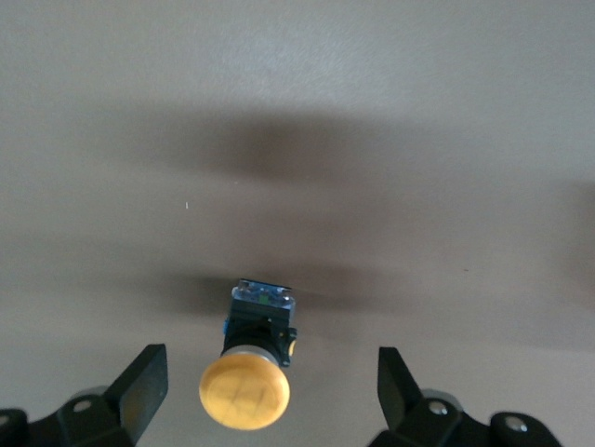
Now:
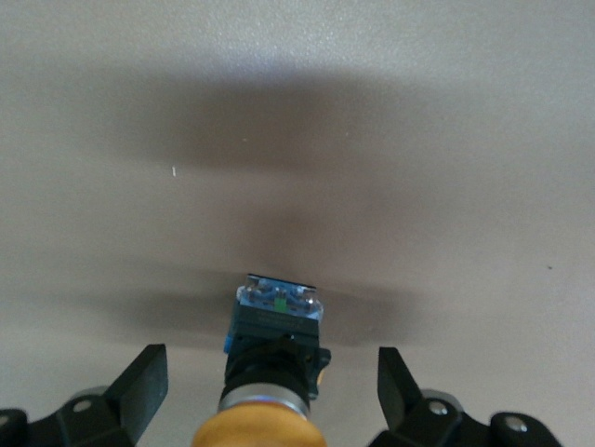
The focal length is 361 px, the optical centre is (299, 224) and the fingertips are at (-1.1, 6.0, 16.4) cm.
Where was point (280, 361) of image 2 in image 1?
[261, 335]
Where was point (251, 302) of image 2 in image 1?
[242, 297]
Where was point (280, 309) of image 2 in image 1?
[263, 302]
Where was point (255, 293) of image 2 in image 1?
[245, 292]
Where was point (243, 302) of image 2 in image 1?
[236, 297]
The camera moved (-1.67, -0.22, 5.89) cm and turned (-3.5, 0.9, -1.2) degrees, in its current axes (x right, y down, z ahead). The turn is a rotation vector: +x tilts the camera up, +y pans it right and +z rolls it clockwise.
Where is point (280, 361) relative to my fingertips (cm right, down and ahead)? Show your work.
Same point in image 1: (261, 335)
Lens distortion: small
With the camera's turn undone = (261, 335) rotated by (3.5, -0.9, 1.2) degrees = (254, 311)
Disparity in y = 311 - 361 = -50 px
Pixels from centre = 311 - 224 = 87 px
Depth = (focal length · move down - pixels from centre · move ahead) / disparity = (361 · (-0.22) - 87 · 5.89) / (-50) = (-79.42 - 512.43) / (-50) = -591.85 / (-50) = 11.8 cm
Right of the camera = (x - centre x) · depth / focal length = (280 - 299) · 11.8 / 361 = -0.6 cm
Down from the camera = (y - centre y) · depth / focal length = (361 - 224) · 11.8 / 361 = 4.5 cm
Offset = (right, down, depth) - fingertips = (-0.6, 4.5, 11.8) - (-1.1, 6.0, 16.4) = (0.5, -1.5, -4.6) cm
If I closed now, would that point be between the fingertips? no
